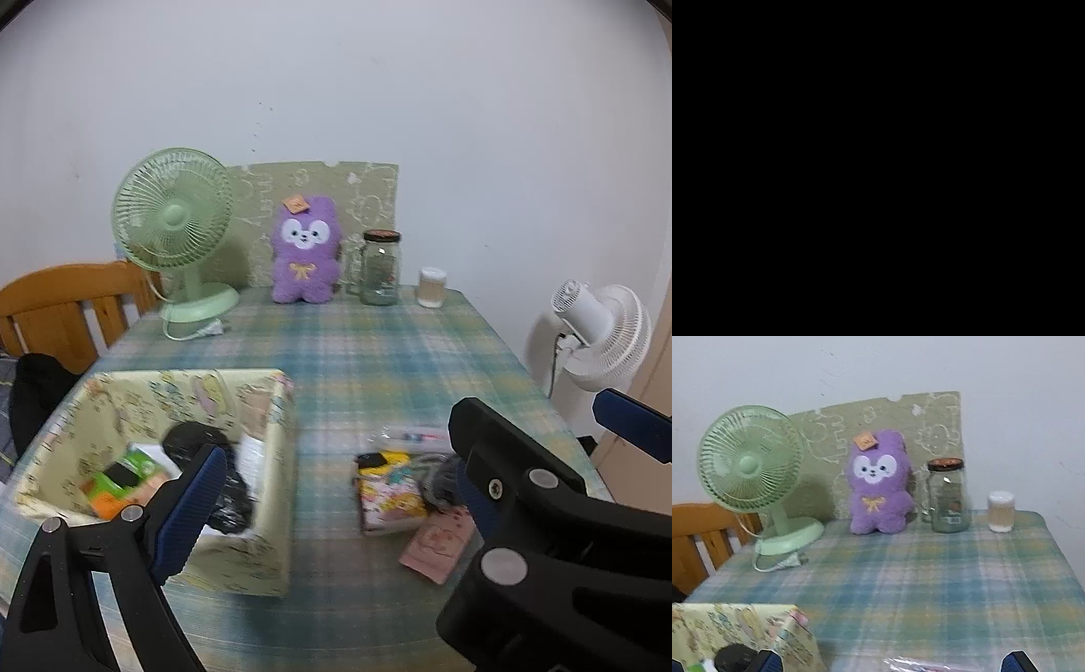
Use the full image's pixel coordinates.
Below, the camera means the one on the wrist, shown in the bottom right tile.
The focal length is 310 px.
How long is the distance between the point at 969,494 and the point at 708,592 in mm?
600

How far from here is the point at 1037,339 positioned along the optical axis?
1.775ft

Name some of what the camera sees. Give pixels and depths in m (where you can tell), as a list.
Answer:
- purple plush (878, 483): 0.626 m
- clear plastic bag (927, 669)

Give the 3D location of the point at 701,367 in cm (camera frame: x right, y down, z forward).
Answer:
(-48.8, -41.4, 70.3)

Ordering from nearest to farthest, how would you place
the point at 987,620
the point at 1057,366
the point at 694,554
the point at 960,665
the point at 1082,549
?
the point at 960,665, the point at 987,620, the point at 1057,366, the point at 1082,549, the point at 694,554

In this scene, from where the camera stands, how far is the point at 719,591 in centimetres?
52.5

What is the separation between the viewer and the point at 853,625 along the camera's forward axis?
1.246 feet

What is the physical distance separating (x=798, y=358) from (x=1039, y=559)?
664 millimetres

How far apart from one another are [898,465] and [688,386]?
26.05 inches

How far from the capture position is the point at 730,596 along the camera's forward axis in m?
0.501

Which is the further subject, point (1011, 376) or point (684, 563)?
point (684, 563)

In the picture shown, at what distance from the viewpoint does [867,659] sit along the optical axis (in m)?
0.318

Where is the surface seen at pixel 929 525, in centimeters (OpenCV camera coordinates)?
(11.0, 4.5, 65.9)

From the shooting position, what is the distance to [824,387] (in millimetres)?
677

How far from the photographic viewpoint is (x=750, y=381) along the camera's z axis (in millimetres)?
698

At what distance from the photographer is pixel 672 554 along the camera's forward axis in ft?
3.038

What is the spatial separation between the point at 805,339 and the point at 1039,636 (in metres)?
0.740
